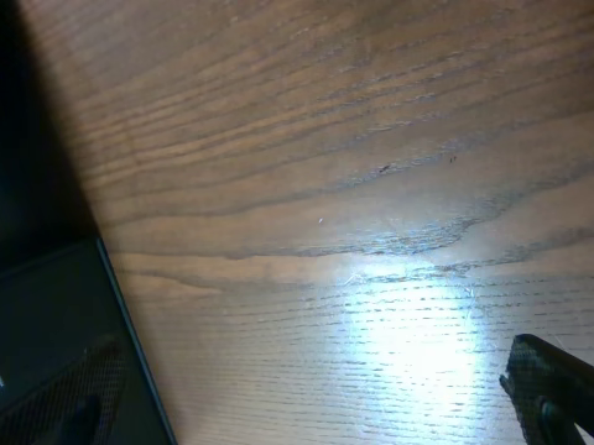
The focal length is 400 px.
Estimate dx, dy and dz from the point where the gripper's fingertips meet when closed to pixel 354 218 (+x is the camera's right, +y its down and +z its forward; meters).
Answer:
(0.023, -0.036, 0.092)

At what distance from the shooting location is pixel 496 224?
159 millimetres

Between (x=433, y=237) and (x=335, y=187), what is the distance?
49 millimetres

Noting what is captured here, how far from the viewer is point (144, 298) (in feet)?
0.89

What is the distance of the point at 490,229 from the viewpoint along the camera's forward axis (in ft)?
0.53

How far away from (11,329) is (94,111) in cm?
12.9

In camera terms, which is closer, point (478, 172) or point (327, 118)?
point (478, 172)

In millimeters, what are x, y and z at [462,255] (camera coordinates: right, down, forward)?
(71, 14, 170)

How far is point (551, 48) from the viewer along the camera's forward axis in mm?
134

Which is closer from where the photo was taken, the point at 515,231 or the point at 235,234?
the point at 515,231

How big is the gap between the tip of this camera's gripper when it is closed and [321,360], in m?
0.13

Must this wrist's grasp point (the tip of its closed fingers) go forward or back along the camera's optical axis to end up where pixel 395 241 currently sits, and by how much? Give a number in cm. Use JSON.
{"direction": "forward", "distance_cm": 8.6}

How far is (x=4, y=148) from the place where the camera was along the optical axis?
25.0cm

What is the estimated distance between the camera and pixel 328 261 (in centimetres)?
20.0

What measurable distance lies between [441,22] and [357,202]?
7.9 cm

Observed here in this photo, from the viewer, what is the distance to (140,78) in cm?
21.6

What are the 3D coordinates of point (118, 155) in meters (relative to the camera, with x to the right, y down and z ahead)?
(-0.105, -0.040, 0.241)

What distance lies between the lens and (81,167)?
0.847ft

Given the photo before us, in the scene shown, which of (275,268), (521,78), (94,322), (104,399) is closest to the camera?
(104,399)

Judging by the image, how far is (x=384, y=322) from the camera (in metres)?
0.20

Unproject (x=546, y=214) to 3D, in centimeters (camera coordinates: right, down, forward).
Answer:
(9.6, -0.3, 15.0)

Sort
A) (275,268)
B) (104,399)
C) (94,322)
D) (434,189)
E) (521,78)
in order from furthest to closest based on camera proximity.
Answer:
(94,322) → (275,268) → (434,189) → (521,78) → (104,399)

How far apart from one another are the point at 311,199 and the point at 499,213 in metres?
0.08

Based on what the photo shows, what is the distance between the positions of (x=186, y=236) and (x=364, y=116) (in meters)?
0.13

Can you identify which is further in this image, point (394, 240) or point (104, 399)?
point (394, 240)

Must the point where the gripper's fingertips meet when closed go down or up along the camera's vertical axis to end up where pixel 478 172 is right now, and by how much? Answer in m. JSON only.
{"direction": "up", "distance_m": 0.054}

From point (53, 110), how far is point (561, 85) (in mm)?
271
